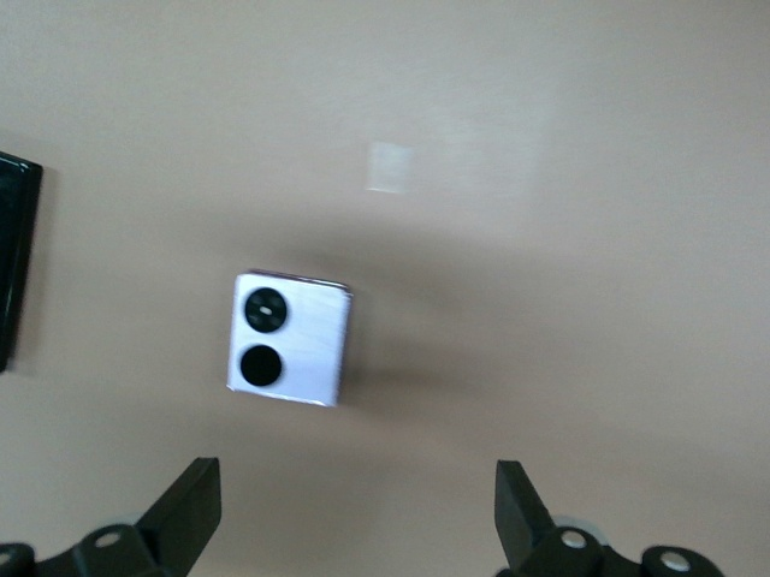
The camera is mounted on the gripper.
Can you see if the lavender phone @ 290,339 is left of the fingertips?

Yep

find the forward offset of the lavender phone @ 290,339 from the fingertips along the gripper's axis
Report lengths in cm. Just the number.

14.9

